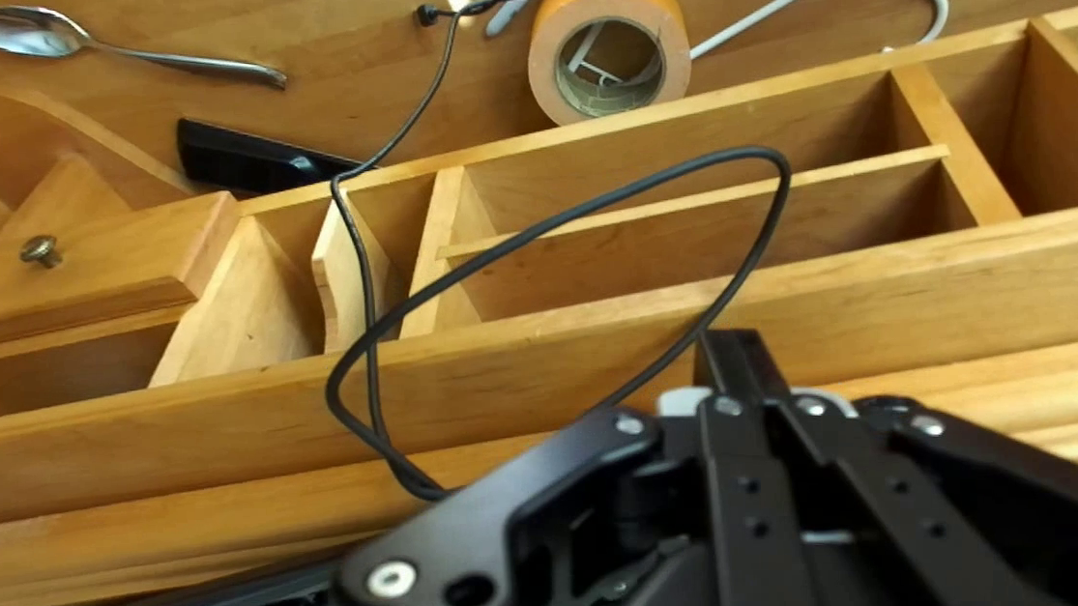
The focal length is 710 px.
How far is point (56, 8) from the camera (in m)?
0.52
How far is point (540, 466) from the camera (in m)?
0.11
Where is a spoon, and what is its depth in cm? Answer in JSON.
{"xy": [21, 30], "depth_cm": 52.1}
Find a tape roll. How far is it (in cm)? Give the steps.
Location: (626, 1)
Endpoints: (528, 65), (684, 28)
Span in pixels = √((684 - 528)² + (65 - 28)²) = 160 px
Real span ≈ 11.3 cm
Distance from the camera = focal length × real span / span in pixels = 710 × 11.3 / 160 = 50.1 cm
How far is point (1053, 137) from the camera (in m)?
0.38
